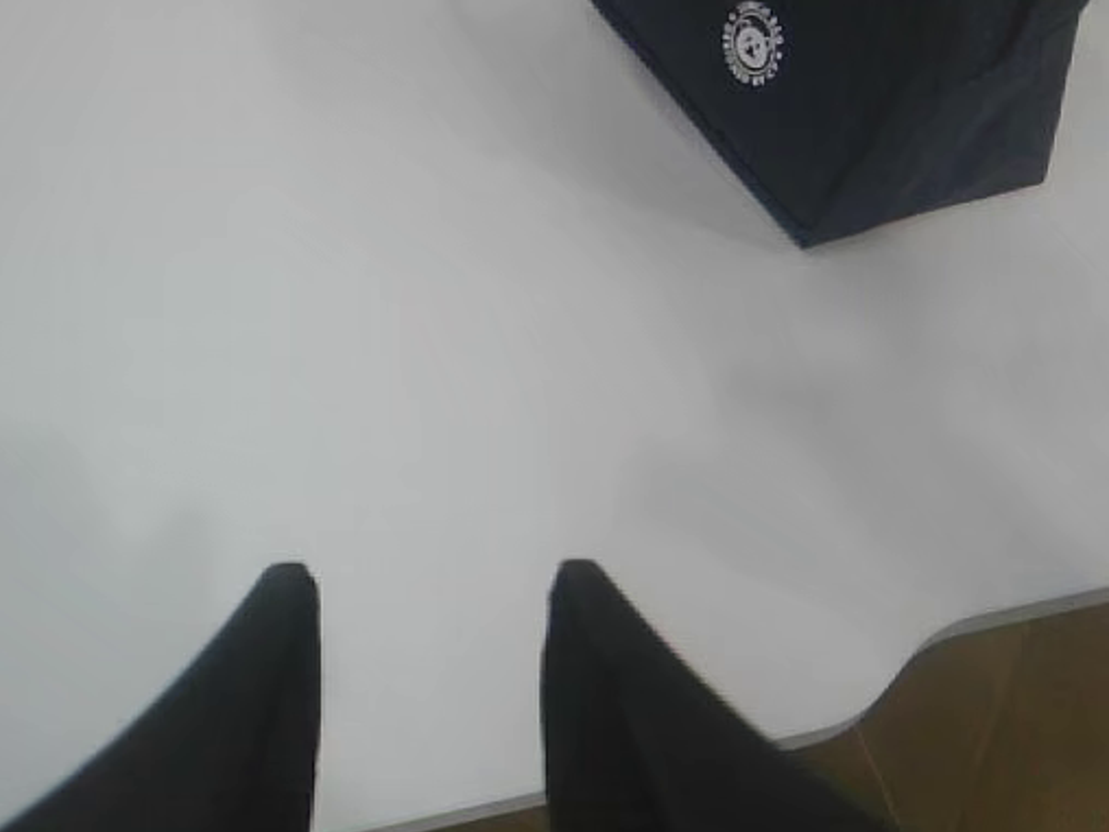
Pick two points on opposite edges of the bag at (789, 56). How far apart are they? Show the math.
Physical span ≈ 18.0 cm
Endpoints: (638, 56), (1070, 56)
Span in pixels = 1070 - 638 = 432 px
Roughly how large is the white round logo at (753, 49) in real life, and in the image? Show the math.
Physical span ≈ 3.3 cm
Endpoints: (753, 1), (753, 86)
Span in pixels = 86 - 1 = 85 px
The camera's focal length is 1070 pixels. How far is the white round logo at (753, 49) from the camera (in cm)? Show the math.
Distance = focal length · physical span / span in pixels = 1070 · 3.3 / 85 = 41.5 cm
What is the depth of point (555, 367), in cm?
42.2
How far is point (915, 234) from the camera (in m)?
0.46
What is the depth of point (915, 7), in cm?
36.4
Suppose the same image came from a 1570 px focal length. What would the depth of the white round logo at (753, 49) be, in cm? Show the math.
Distance = focal length · physical span / span in pixels = 1570 · 3.3 / 85 = 61.0 cm
